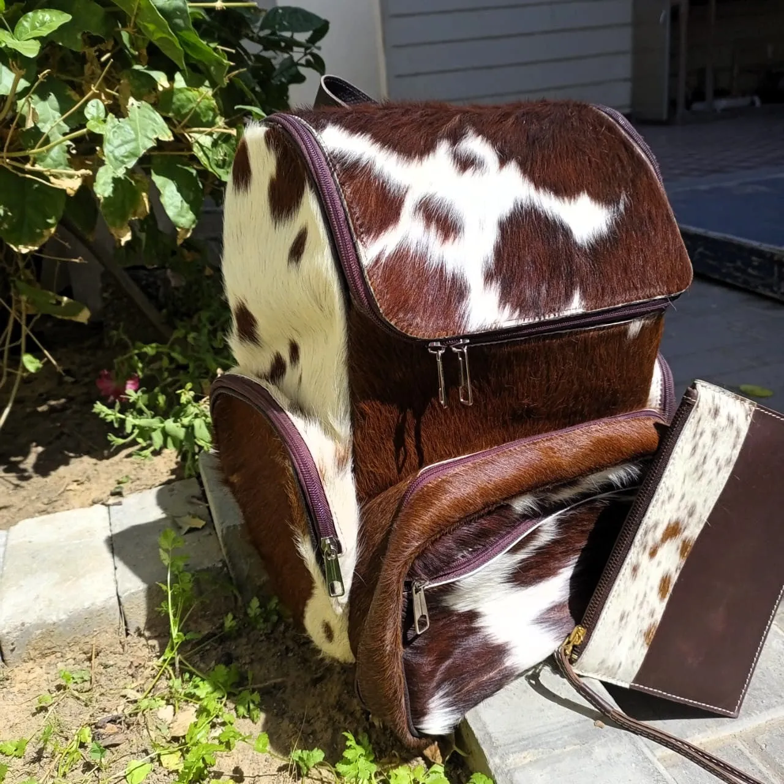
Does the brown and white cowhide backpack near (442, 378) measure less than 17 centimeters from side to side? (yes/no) no
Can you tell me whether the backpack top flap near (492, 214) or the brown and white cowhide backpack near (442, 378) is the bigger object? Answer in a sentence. The brown and white cowhide backpack wins.
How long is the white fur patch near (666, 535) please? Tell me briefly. Maybe 19.5 centimeters.
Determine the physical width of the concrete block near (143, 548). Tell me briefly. 9.5 centimeters or so.
